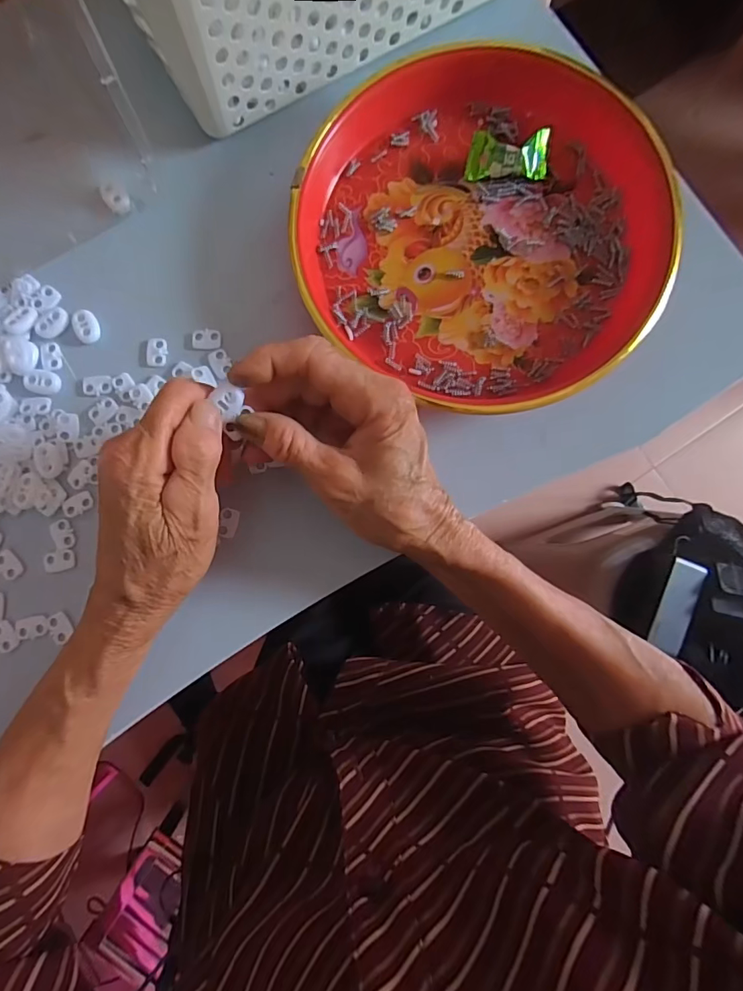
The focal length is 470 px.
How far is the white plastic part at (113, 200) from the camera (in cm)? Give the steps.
Edge pixels: (104, 185), (128, 213)
Physical size ≈ 2.4 cm
Size in the image = √((128 − 104)² + (213 − 185)²) = 37 px
Distance = focal length × physical size / size in the image = 470 × 2.4 / 37 = 30.5 cm
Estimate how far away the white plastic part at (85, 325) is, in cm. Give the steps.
Edge pixels: (85, 309), (85, 345)
Physical size ≈ 2.2 cm
Size in the image = 345 − 309 = 36 px
Distance = focal length × physical size / size in the image = 470 × 2.2 / 36 = 28.7 cm
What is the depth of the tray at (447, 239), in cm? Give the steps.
Edge pixels: (288, 229), (681, 229)
Physical size ≈ 23.9 cm
Size in the image = 681 − 288 = 393 px
Distance = focal length × physical size / size in the image = 470 × 23.9 / 393 = 28.6 cm
